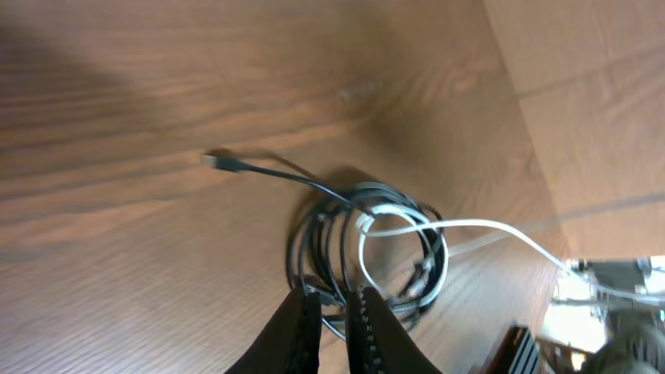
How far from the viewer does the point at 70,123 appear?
0.210 m

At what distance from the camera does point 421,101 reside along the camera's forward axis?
18.93 inches

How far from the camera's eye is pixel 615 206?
69.1 centimetres

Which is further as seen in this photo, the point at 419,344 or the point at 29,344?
the point at 419,344

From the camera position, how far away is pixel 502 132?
650 millimetres

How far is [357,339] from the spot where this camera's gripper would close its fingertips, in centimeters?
1.8

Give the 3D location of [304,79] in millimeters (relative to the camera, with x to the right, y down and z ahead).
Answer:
(-31, -110, 344)

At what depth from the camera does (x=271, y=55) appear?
323mm

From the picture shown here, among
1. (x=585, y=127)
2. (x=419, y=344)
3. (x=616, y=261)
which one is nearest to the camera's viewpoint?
(x=419, y=344)

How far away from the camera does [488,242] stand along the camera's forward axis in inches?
21.06

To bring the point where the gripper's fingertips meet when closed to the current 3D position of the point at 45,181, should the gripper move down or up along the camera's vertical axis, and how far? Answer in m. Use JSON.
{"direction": "up", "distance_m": 0.037}

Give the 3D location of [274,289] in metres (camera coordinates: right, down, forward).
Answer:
(-0.050, 0.085, 0.281)

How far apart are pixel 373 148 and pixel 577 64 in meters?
0.532

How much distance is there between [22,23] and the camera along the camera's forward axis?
8.02 inches

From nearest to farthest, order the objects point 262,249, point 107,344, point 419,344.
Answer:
point 107,344
point 262,249
point 419,344

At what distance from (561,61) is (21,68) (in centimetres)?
80.9

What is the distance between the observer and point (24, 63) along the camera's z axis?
0.201 metres

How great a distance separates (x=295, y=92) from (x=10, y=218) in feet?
0.763

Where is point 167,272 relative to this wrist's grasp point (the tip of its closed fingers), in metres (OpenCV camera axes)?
(-0.114, 0.025, 0.136)

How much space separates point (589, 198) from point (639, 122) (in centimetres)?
17.7

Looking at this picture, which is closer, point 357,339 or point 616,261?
point 357,339

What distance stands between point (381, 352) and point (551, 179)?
2.767 feet

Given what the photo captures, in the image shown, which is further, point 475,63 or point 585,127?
point 585,127

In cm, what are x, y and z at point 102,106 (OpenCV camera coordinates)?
(-15.5, -5.4, 22.3)

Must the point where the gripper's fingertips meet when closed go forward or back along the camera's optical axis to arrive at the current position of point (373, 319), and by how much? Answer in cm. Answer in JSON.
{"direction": "back", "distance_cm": 2.1}

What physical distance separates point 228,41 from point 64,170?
0.165m

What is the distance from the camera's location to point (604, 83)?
0.633m
